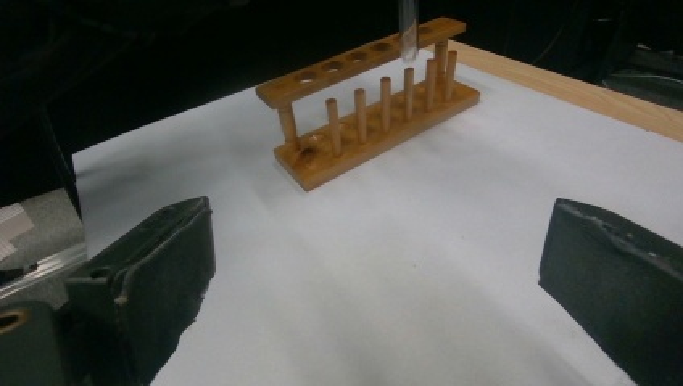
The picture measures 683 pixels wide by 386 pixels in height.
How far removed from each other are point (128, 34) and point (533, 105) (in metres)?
0.41

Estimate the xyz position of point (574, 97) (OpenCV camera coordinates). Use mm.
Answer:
(295, -120, 439)

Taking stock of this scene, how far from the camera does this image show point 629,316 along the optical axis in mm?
67

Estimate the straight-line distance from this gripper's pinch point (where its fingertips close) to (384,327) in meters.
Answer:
0.14

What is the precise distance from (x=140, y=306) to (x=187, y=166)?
0.35 metres

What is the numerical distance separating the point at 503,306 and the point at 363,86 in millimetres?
337

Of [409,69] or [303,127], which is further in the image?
[303,127]

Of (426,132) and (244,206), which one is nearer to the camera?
(244,206)

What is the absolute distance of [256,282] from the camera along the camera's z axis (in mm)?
264

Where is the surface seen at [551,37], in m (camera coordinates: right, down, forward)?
(0.816, -0.600, 1.345)

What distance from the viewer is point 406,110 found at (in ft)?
1.20

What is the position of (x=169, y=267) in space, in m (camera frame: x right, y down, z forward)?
(-0.034, 0.015, 0.069)

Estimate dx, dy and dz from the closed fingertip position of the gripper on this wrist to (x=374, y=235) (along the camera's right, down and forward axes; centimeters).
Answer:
(1.8, 2.8, 17.2)

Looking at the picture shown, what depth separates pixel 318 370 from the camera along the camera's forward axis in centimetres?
21.2

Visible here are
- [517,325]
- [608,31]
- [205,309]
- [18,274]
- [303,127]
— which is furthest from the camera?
[608,31]

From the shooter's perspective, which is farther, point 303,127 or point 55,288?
point 55,288

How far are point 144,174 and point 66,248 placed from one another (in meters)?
1.15

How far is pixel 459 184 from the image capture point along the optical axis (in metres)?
0.32

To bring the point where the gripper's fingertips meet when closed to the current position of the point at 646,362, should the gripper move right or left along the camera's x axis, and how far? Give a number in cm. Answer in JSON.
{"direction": "right", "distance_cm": 4.8}

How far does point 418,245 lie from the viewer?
27.3cm

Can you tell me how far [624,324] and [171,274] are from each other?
0.295 feet

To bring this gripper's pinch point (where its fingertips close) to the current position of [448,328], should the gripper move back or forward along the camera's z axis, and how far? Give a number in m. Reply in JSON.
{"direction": "forward", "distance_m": 0.110}

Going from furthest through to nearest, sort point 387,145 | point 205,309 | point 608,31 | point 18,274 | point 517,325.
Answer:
1. point 608,31
2. point 18,274
3. point 387,145
4. point 205,309
5. point 517,325

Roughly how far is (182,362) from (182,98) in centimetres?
52.9

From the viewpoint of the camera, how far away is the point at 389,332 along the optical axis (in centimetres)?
22.5

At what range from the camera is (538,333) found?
214 mm

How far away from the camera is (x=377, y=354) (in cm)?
21.6
